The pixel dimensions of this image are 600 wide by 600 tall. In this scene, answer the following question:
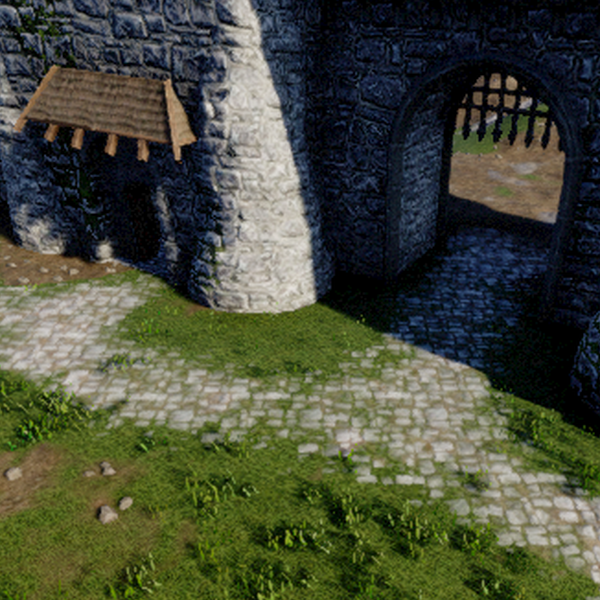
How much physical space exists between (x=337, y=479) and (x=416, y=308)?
7.41 metres

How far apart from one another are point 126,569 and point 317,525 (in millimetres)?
3117

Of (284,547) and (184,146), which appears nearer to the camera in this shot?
(284,547)

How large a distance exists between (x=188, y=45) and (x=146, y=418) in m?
9.07

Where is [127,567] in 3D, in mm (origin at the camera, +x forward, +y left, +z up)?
(9249, 2620, -4185)

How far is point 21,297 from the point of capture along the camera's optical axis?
18622 millimetres

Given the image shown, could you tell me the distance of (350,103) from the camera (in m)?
17.2

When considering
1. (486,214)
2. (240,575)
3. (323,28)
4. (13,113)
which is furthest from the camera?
(486,214)

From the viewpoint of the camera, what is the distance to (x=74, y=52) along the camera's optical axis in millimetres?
17849

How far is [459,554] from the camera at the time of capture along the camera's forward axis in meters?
9.19

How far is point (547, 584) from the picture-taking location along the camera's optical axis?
28.0ft

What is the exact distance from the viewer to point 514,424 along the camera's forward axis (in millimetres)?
12107

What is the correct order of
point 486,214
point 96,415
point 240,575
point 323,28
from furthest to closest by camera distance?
point 486,214 → point 323,28 → point 96,415 → point 240,575

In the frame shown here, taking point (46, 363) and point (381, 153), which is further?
point (381, 153)

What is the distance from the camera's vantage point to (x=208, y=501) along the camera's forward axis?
1073 cm

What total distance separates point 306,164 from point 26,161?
378 inches

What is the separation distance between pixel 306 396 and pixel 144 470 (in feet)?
12.4

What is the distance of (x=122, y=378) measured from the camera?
1451cm

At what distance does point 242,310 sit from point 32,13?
982 centimetres

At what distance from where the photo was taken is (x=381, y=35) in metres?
15.9

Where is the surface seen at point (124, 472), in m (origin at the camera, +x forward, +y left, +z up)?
(11.59, 3.29, -3.34)

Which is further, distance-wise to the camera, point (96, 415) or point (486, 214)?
point (486, 214)

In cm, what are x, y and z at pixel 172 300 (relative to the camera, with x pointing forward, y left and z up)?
(1808, 362, -12)
